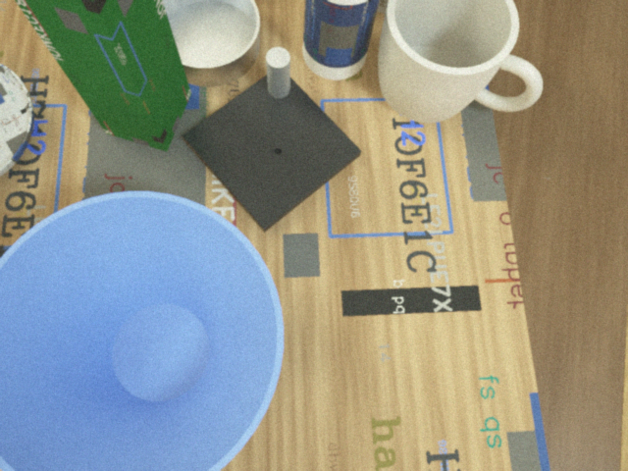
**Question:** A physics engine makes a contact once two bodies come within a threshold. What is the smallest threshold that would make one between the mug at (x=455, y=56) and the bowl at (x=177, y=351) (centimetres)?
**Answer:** 15.1 centimeters.

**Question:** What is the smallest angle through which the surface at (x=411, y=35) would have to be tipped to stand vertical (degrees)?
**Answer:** 11 degrees.

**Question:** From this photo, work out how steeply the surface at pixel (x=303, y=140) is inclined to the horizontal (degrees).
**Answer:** 0 degrees.

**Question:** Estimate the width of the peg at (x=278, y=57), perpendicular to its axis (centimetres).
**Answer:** 1.6 centimeters.

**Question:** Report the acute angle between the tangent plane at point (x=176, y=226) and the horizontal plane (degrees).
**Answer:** 61 degrees.

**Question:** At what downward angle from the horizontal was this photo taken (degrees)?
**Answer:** 73 degrees.

